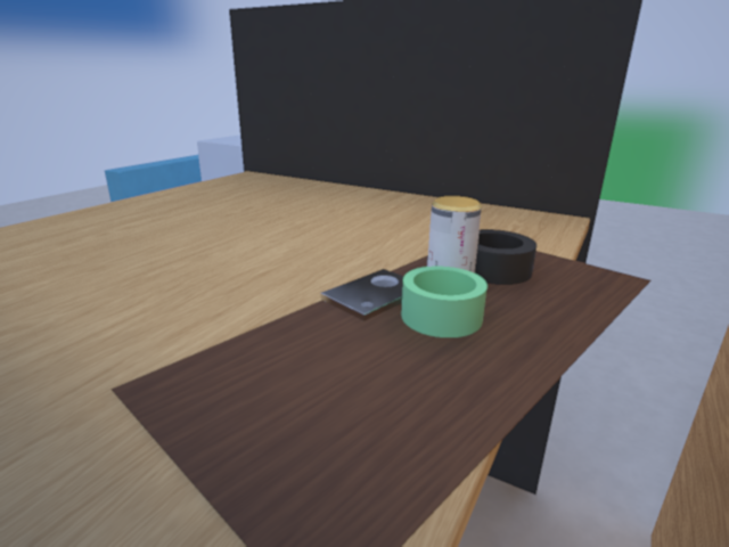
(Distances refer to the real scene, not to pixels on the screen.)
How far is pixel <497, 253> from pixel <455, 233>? 8.8 cm
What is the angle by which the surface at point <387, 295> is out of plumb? 89°
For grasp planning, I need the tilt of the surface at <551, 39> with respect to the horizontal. 90°
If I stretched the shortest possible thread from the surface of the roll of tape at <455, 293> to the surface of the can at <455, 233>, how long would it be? 1.8 cm
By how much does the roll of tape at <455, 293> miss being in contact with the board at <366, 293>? 0.9 cm
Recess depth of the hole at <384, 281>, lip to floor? 0.7 cm
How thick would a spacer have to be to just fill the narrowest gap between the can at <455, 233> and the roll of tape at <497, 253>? 0.7 cm
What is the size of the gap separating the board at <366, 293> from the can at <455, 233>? 1.0 cm
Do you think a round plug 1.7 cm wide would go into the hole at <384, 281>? Yes
